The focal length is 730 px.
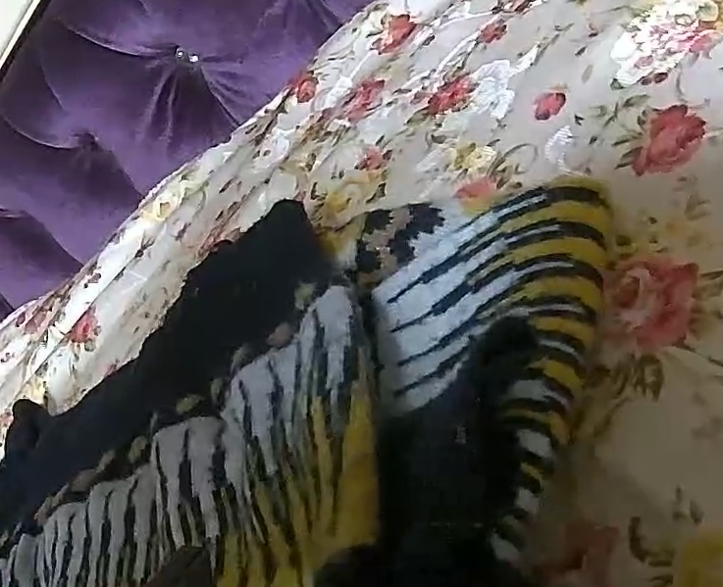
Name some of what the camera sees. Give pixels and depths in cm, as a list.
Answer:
- sweater [267, 419]: 16.9 cm
- bed [129, 96]: 42.9 cm

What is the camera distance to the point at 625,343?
152 mm

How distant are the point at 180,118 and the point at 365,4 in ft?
0.440

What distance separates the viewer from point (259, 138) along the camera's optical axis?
378 millimetres

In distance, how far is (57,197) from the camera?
493mm

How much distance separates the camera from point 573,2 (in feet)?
0.821

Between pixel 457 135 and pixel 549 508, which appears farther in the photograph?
pixel 457 135

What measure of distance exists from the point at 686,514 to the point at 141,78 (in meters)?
0.394

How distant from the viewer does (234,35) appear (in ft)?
1.296

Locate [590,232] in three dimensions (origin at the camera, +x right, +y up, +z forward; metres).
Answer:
(0.053, 0.015, 0.164)

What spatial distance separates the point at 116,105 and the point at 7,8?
0.111 metres

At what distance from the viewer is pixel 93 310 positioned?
391 millimetres

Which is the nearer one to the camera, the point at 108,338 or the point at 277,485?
the point at 277,485

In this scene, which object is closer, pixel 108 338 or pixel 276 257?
pixel 276 257

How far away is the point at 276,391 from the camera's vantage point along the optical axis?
0.566ft

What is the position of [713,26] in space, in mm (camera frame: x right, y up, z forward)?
(103, 82, 188)

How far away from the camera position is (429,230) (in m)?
0.183

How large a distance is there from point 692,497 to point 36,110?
0.462m
